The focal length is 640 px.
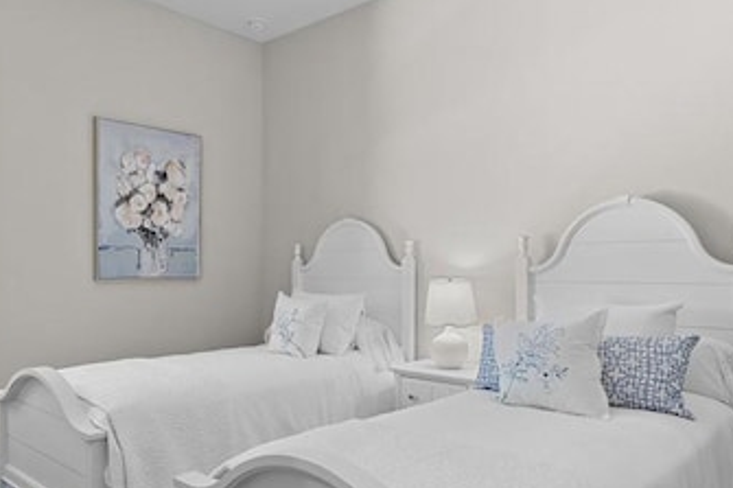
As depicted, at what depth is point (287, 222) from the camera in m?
4.54

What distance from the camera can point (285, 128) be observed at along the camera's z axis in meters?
4.57

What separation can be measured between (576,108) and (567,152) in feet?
0.69

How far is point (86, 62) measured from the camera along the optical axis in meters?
3.68

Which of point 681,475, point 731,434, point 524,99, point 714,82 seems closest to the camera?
point 681,475

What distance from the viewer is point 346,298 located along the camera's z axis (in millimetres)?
3744

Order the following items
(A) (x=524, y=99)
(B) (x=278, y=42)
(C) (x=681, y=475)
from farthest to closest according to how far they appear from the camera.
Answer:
1. (B) (x=278, y=42)
2. (A) (x=524, y=99)
3. (C) (x=681, y=475)

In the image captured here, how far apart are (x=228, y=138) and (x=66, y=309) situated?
5.38 feet

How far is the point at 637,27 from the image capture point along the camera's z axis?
3074 mm

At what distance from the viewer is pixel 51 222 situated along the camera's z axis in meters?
3.48

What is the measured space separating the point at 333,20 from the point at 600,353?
2895 millimetres

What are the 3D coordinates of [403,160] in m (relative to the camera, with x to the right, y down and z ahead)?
(0.21, -0.49, 3.91)

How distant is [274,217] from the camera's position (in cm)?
463

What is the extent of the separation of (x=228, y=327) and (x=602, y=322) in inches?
108

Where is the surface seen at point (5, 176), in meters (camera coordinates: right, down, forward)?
(-1.92, -0.35, 3.30)

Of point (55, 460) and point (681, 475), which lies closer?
point (681, 475)

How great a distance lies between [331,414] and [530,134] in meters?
1.74

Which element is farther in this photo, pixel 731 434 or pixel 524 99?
pixel 524 99

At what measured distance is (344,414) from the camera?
3108 millimetres

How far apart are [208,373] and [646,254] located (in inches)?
78.6

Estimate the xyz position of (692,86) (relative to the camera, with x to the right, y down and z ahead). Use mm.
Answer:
(1389, -666, 2903)

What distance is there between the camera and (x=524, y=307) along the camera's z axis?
3158mm

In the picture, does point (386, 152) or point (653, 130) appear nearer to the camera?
point (653, 130)
